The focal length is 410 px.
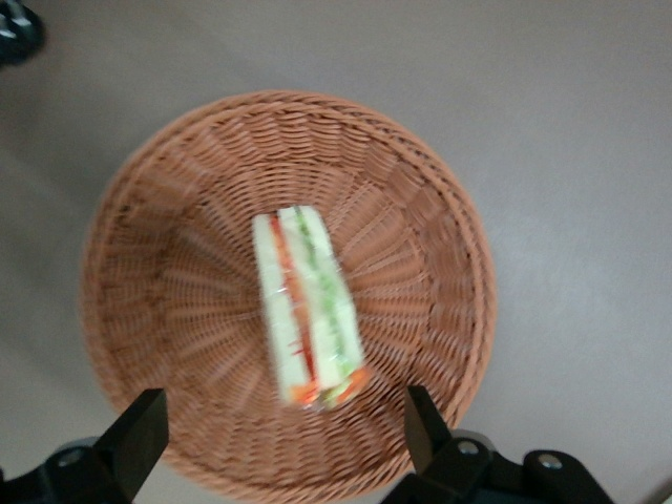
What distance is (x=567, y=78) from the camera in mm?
308

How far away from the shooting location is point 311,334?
216 mm

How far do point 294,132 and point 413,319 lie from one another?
167 millimetres

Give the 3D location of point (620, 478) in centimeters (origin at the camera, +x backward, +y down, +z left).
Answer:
(-33.7, 18.4, -23.4)

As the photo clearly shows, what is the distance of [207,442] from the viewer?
0.309 metres

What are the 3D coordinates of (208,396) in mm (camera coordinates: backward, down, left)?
(-329, 113, 106)

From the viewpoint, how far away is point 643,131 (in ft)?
1.015

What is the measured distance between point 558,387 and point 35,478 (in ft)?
1.149

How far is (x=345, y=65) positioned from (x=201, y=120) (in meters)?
0.122

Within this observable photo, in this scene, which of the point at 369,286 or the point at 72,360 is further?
the point at 72,360

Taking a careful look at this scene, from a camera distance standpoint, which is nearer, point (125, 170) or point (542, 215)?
point (125, 170)

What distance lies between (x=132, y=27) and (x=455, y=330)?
344 mm

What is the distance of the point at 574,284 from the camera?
1.062 ft

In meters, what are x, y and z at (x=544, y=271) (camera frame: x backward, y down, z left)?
(-0.324, 0.011, -0.164)

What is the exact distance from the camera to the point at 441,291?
30.7cm

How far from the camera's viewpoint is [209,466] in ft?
0.981

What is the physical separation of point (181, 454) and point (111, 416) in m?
0.104

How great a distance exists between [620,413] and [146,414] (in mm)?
365

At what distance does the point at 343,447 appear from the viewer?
0.314m

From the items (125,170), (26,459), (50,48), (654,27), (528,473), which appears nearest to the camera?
(528,473)

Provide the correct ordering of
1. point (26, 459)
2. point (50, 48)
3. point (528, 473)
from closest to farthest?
1. point (528, 473)
2. point (50, 48)
3. point (26, 459)

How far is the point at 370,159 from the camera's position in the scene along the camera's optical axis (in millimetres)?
293

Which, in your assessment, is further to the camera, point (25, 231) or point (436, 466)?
point (25, 231)
